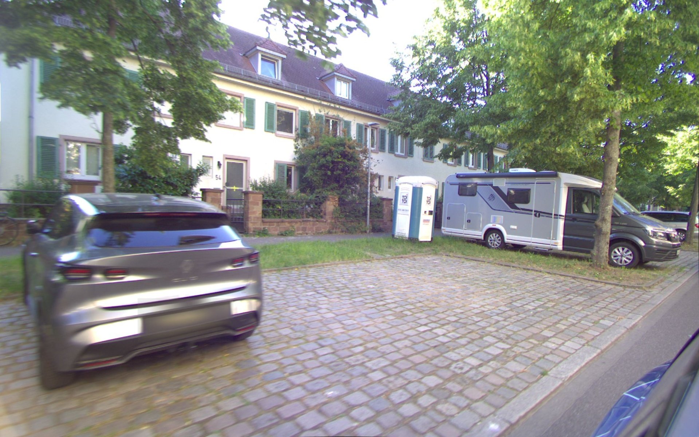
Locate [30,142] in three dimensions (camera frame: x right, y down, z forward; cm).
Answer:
(-1014, -223, 1165)

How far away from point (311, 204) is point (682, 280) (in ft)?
36.7

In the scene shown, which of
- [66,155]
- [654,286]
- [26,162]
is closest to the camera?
[654,286]

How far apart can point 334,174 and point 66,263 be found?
1309cm

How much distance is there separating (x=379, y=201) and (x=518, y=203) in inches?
257

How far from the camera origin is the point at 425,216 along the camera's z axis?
12.4 m

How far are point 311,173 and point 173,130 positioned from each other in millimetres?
7048

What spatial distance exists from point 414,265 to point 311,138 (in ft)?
38.5

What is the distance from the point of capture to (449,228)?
45.8ft

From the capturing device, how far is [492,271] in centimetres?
823

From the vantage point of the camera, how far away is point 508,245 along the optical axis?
44.5 feet

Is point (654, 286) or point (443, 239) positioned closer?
point (654, 286)

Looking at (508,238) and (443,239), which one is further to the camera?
(443,239)

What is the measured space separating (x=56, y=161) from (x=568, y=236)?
54.5 ft

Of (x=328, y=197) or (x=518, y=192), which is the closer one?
(x=518, y=192)

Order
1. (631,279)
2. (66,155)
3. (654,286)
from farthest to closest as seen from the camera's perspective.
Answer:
(66,155) > (631,279) > (654,286)

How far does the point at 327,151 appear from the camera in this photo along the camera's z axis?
1472 centimetres

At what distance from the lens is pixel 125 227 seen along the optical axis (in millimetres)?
2864

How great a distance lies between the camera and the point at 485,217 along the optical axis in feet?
41.9

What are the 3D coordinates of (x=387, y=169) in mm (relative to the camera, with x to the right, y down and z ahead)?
(2654, -2695, 22658)

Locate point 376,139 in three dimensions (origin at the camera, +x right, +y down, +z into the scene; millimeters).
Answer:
(1658, -3684, 18569)

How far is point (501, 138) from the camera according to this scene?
8.87m

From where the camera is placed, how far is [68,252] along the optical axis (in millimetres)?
2655
